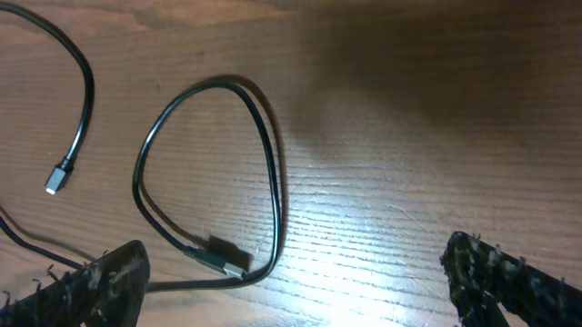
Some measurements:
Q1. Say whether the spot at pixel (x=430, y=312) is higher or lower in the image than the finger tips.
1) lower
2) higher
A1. 1

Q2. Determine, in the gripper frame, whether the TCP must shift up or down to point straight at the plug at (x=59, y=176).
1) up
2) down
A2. 2

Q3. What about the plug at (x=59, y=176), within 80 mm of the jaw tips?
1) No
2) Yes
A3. 1

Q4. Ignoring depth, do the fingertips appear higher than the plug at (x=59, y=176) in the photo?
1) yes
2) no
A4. 2

